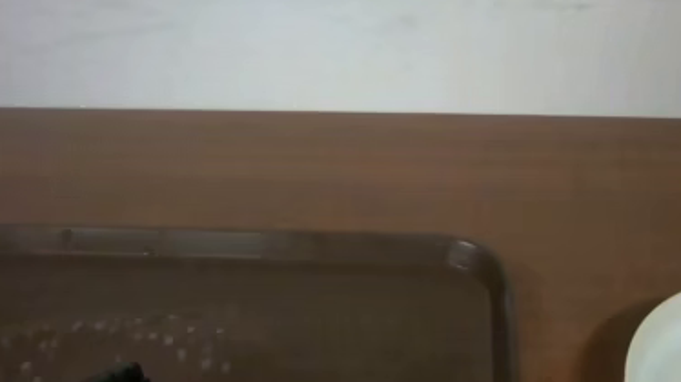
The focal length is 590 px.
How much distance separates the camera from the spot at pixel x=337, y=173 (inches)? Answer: 20.7 inches
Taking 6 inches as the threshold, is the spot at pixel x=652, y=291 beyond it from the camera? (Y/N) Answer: Y
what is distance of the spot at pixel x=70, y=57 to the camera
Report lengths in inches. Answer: 27.1 inches
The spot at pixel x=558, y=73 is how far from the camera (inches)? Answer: 22.7 inches
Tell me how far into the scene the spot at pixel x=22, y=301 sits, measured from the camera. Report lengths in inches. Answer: 16.3 inches
